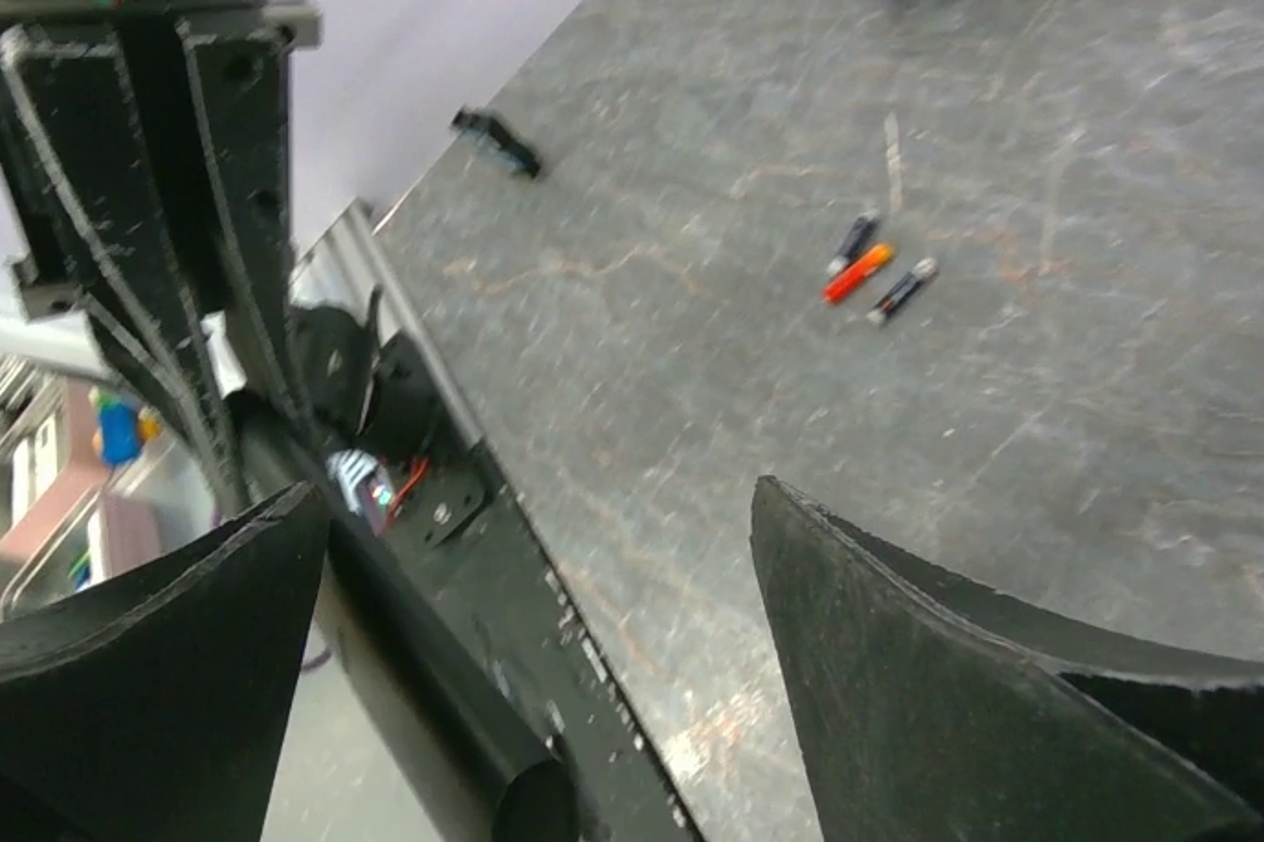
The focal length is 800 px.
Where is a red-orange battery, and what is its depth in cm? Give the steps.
Location: (879, 255)
Opposite edges: (825, 299), (889, 246)
Apparent span = √((889 - 825)² + (299 - 246)²) = 83 px
Actual span ≈ 4.4 cm
Depth = focal length · actual span / apparent span = 800 · 4.4 / 83 = 42.4 cm
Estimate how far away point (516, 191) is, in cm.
66.1
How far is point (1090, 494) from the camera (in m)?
0.34
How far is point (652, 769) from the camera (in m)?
0.41
